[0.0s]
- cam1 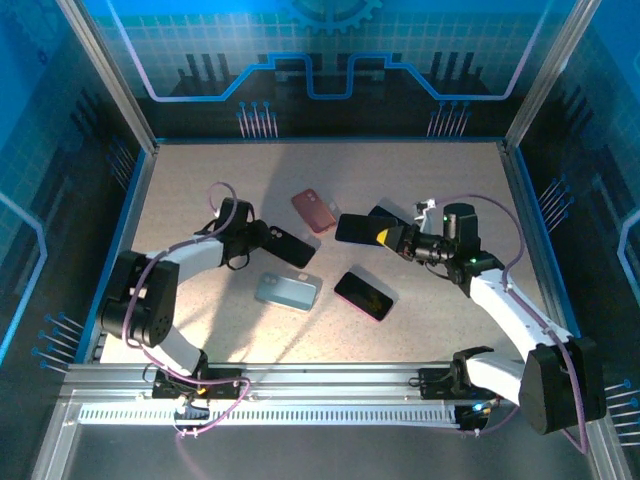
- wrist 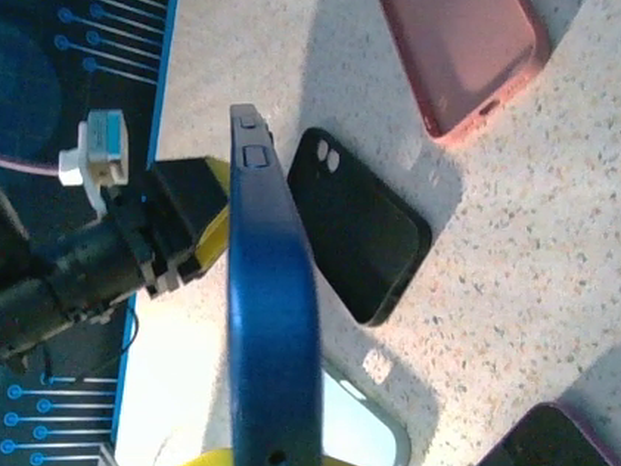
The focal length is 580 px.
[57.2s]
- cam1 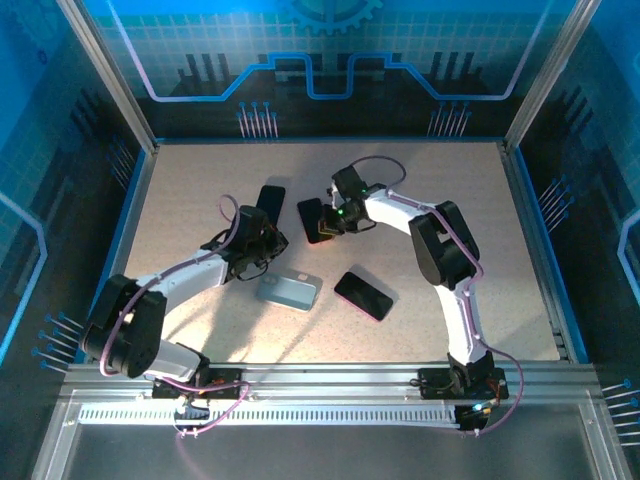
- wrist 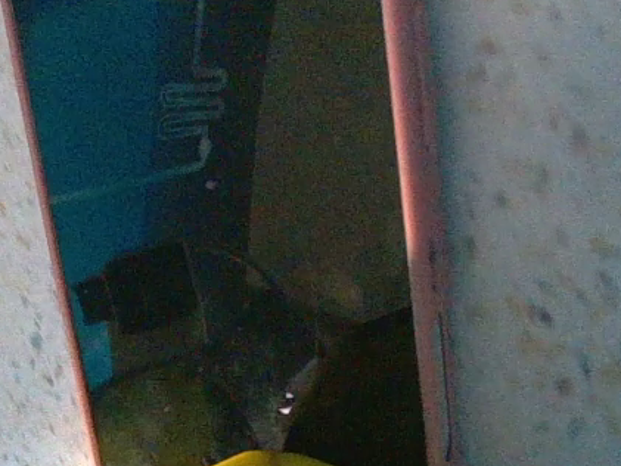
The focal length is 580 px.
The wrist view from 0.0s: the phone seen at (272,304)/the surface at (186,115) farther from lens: The surface at (186,115).
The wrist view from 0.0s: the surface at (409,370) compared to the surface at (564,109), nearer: The surface at (564,109).
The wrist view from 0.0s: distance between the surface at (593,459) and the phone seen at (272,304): 214 mm.
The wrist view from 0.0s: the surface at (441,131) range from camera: 324 mm.
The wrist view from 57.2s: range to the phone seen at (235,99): 88 mm.
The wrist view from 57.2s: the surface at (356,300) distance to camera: 82 mm.
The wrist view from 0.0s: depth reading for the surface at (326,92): 432 mm.
